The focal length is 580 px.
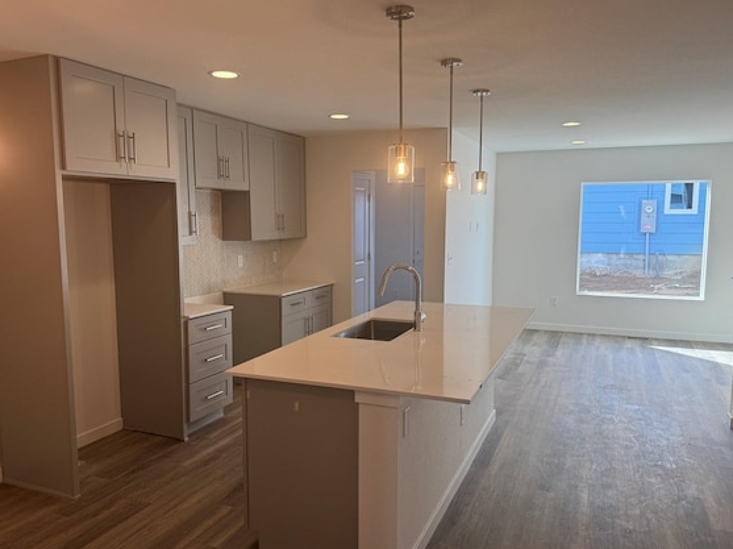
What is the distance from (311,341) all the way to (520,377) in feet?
10.4

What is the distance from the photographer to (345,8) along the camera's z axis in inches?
90.4

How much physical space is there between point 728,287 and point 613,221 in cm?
151

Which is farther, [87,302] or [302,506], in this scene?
[87,302]

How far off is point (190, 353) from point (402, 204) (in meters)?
4.29

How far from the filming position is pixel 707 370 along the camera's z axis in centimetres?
578

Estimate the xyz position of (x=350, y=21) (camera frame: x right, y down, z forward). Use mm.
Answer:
(-67, -1059, 2443)

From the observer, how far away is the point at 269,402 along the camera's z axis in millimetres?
2499

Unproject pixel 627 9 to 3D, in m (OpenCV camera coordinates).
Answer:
(1.03, -1.05, 2.35)

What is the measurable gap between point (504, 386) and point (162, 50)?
3.94 meters

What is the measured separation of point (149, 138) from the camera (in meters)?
3.48

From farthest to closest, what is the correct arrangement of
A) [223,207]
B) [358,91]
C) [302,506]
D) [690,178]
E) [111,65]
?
1. [690,178]
2. [223,207]
3. [358,91]
4. [111,65]
5. [302,506]

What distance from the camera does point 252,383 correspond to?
8.26 feet

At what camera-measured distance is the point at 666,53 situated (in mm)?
2968

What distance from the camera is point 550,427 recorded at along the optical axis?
4252 millimetres

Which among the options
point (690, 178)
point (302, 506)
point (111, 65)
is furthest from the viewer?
point (690, 178)

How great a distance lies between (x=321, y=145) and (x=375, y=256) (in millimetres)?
2276

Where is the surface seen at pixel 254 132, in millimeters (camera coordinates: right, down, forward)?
(-975, -1236, 5028)

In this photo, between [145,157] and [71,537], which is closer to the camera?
[71,537]

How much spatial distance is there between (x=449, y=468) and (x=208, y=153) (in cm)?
292

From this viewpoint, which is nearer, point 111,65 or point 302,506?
point 302,506

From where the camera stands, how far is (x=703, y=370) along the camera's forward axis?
5774mm

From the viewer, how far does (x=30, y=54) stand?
2.86 metres
